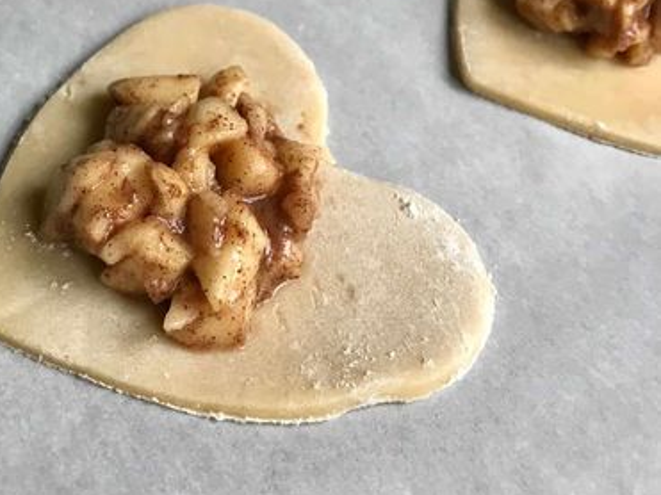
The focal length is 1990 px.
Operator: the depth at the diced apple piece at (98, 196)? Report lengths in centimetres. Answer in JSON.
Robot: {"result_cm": 32.1}
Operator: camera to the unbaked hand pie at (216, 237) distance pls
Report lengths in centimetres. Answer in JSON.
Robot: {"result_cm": 31.8}
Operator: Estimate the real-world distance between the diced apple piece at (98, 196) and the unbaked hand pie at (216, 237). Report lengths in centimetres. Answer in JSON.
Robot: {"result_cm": 2.0}
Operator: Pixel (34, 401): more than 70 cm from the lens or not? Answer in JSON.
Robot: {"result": false}
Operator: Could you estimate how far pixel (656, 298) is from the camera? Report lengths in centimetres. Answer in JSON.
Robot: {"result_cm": 34.1}
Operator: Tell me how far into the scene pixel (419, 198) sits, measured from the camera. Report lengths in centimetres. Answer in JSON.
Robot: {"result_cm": 34.6}
